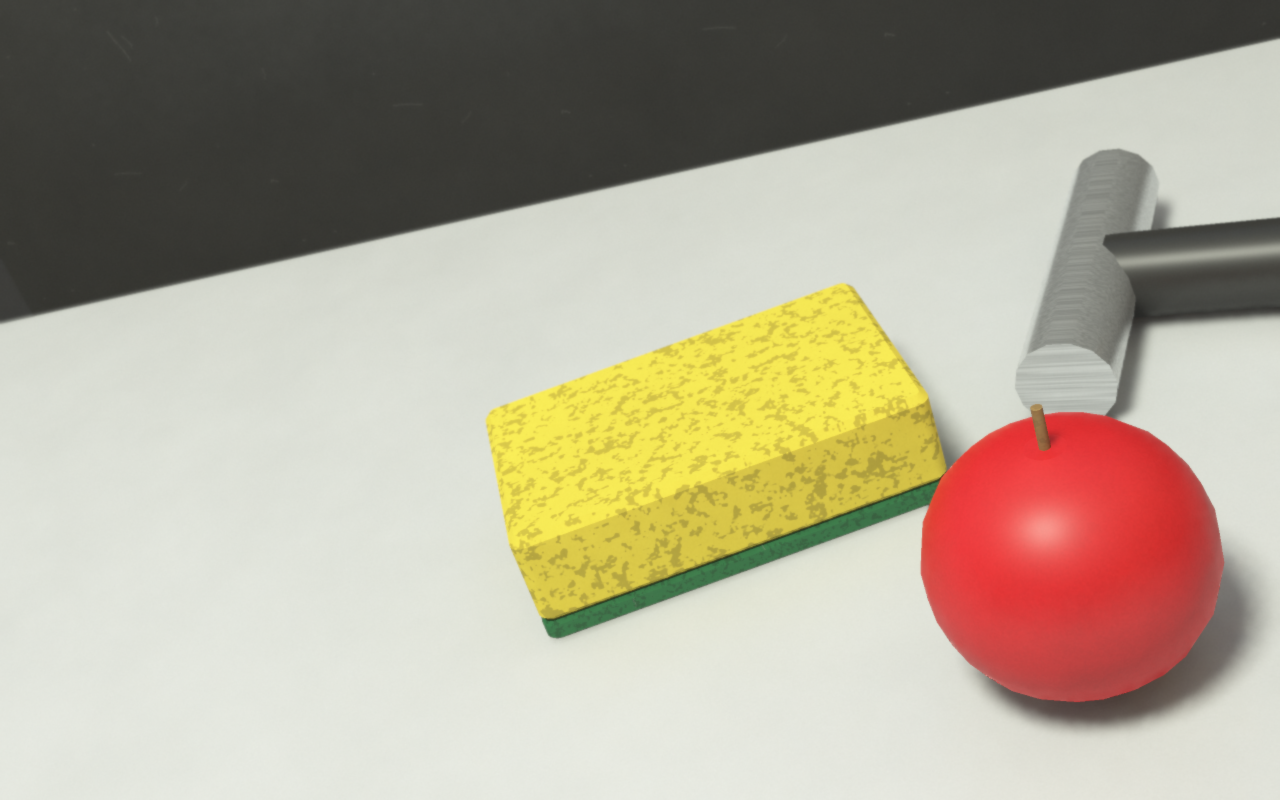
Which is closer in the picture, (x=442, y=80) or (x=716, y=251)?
(x=716, y=251)

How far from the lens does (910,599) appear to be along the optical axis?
1.348 feet

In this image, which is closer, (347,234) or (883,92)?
(883,92)

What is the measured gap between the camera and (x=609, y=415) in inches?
18.19

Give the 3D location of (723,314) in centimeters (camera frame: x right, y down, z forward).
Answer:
(2.8, -2.9, 56.1)

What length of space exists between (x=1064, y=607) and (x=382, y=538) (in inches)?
9.42

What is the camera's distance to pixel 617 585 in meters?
0.434

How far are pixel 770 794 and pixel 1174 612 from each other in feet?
0.317

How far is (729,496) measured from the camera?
16.81 inches

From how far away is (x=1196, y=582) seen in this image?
337mm

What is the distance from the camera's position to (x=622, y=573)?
0.432 metres

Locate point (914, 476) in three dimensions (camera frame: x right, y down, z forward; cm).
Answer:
(7.1, 2.0, 43.4)

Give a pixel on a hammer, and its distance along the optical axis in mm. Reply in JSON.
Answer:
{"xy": [1130, 281], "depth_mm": 468}

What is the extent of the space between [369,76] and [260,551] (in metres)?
0.406

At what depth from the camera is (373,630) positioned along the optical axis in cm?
46.9

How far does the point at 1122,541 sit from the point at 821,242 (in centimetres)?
26.8

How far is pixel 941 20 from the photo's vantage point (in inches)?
31.85
